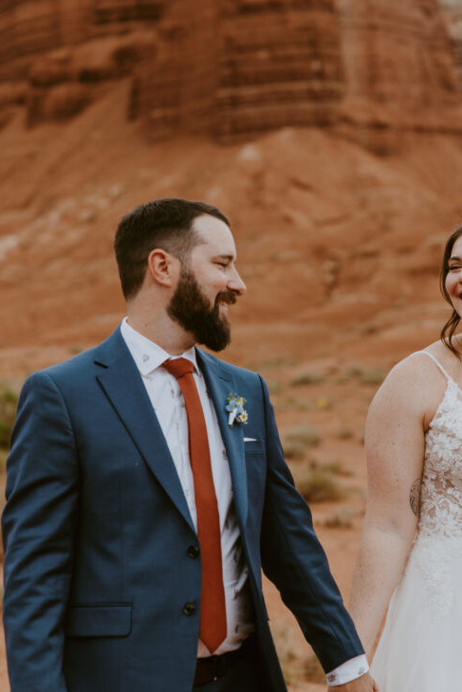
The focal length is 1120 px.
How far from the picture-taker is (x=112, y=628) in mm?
2671

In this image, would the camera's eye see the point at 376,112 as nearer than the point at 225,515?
No

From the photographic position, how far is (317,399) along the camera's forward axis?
19952mm

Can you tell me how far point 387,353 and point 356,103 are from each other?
21640mm

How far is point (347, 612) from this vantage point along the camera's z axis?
306cm

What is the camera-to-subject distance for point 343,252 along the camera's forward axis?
33.6 metres

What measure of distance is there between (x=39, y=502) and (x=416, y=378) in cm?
124

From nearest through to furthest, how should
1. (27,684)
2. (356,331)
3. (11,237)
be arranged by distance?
(27,684) → (356,331) → (11,237)

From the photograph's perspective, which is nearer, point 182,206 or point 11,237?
point 182,206

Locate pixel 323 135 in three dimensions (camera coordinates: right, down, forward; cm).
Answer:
(351, -796, 4173)

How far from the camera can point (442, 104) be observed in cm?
4976

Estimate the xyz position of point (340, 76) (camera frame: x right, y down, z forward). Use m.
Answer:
(4.23, -10.46, 42.75)

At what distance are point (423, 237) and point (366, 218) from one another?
3.98 m

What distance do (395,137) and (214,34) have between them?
8305 mm

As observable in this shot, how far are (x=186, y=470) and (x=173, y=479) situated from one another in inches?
4.1

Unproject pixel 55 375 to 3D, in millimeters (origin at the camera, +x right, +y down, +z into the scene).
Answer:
(-437, 74, 2793)

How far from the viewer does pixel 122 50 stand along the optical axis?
50.6 meters

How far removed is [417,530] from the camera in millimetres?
3363

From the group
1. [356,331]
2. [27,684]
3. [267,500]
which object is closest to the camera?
[27,684]

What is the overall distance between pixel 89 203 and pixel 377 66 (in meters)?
13.9

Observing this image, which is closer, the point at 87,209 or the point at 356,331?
the point at 356,331

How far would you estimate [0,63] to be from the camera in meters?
55.9

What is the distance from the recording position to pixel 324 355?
26.0 meters
